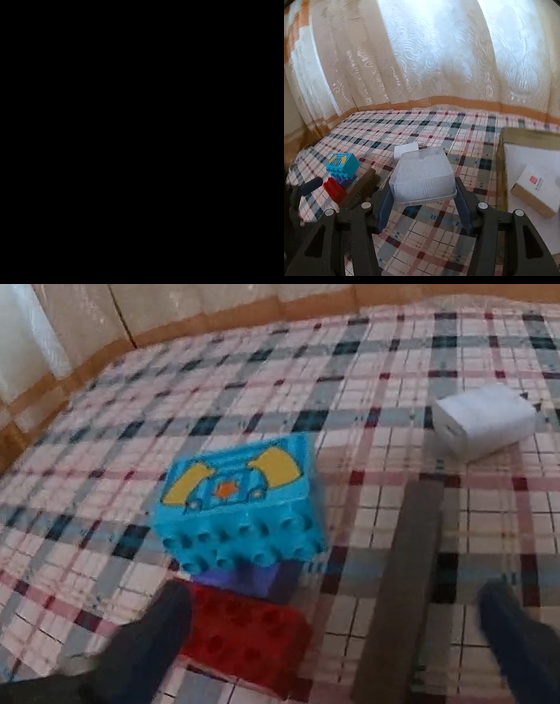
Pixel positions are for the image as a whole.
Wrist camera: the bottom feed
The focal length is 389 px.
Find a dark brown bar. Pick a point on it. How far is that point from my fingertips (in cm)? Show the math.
Where the fingertips would meet: pixel (333, 579), depth ~ 13.1 cm
Dark brown bar: pixel (399, 604), depth ~ 12.3 cm
Ahead = object depth - fingertip depth = 12.3 - 13.1 = -0.8 cm
Right of the fingertips ~ 2.2 cm
Down from the fingertips ~ 0.7 cm
Total distance = sqrt(ahead**2 + right**2 + down**2) = sqrt((-0.8)**2 + 2.2**2 + 0.7**2) = 2.4 cm
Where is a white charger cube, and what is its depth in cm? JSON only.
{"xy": [482, 419], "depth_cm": 18.6}
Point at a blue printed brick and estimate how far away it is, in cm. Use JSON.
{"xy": [241, 505], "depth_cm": 13.3}
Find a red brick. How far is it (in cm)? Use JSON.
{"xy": [244, 639], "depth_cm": 12.7}
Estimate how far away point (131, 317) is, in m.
0.43
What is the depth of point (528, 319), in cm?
31.1
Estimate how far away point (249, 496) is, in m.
0.14
